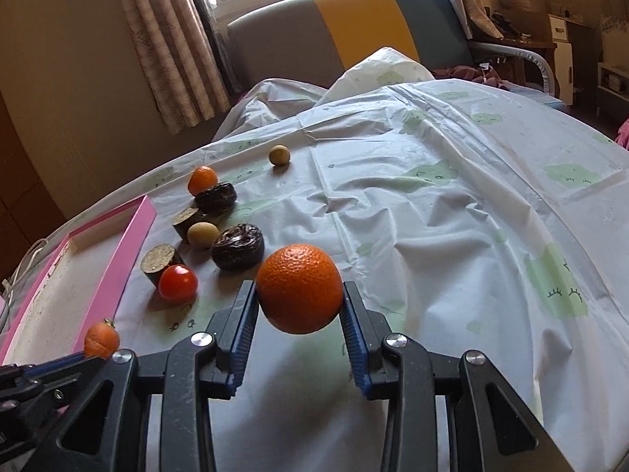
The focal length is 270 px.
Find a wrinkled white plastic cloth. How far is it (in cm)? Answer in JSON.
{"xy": [479, 218], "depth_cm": 15.7}
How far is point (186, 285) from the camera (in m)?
0.180
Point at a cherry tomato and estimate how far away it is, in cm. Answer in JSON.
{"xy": [178, 284], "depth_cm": 17.8}
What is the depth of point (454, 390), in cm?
6.0
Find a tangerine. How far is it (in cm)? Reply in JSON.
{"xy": [202, 178], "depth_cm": 31.1}
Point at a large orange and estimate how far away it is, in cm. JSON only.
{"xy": [298, 282], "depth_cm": 9.9}
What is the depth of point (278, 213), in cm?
24.2
